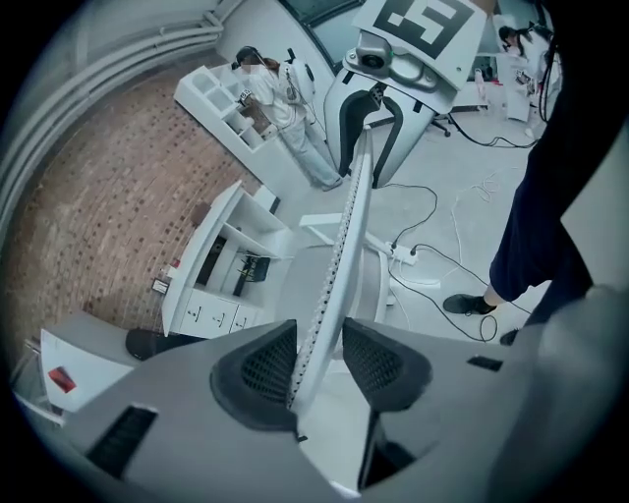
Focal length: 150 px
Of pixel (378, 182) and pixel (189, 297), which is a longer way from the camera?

pixel (189, 297)

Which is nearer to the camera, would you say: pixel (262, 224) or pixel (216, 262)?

pixel (216, 262)

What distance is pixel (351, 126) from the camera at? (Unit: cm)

12.3

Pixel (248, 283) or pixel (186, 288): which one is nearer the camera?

pixel (186, 288)

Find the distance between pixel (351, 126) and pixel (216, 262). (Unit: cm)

152.9

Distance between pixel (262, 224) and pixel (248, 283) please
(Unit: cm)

67.7

